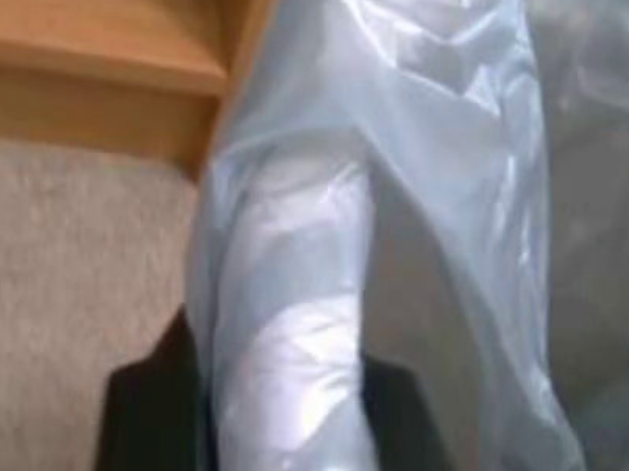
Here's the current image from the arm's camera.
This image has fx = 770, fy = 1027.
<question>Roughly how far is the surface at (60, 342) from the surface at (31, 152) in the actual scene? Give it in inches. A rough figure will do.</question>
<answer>I get 4 in.</answer>
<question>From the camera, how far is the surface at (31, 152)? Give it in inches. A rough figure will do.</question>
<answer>About 17 in.</answer>
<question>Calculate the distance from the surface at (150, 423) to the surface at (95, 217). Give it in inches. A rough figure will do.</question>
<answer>About 14 in apart.</answer>
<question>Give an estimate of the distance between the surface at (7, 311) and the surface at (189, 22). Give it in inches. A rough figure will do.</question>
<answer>Straight line: 6 in.</answer>
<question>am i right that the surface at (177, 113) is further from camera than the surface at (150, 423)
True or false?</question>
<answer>true</answer>
